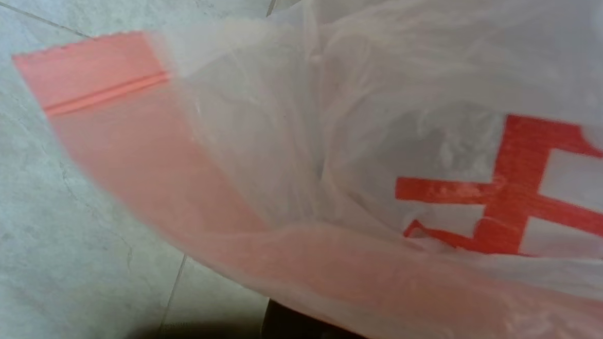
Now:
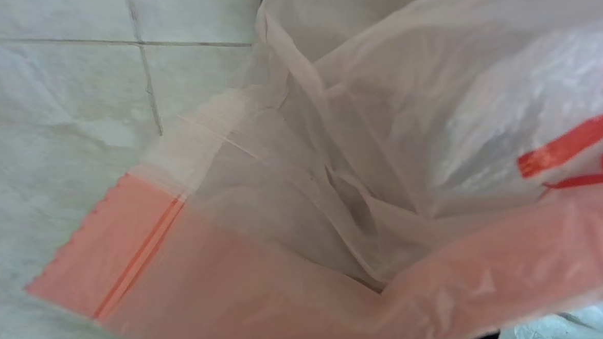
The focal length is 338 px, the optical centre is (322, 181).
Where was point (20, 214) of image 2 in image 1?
[50, 186]
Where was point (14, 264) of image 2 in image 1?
[13, 224]
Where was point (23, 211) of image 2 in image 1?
[54, 184]
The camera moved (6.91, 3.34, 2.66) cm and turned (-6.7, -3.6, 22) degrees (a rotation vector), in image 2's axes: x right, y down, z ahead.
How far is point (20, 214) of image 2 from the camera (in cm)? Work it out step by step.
Same point in image 1: (50, 186)
Lens distortion: small
Without the rotation = (50, 186) rotated by (6.7, 3.6, -22) degrees = (99, 240)
Shift in x = 99 − 20 = 79 px
Pixels from centre = 99 − 322 = -223 px
Depth = (focal length × move right − pixels from centre × move ahead) ÷ shift = (338 × 6.91 − (-223) × 2.66) ÷ 79 = (2335.58 − (-593.18)) ÷ 79 = 2928.76 ÷ 79 = 37.1 cm
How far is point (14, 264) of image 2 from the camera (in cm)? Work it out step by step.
Same point in image 1: (13, 224)
Lens distortion: small
Without the rotation = (13, 224) rotated by (6.7, 3.6, -22) degrees = (85, 284)
Shift in x = 85 − 14 = 71 px
Pixels from centre = 85 − 322 = -237 px
Depth = (focal length × move right − pixels from centre × move ahead) ÷ shift = (338 × 6.91 − (-237) × 2.66) ÷ 71 = (2335.58 − (-630.42)) ÷ 71 = 2966 ÷ 71 = 41.8 cm
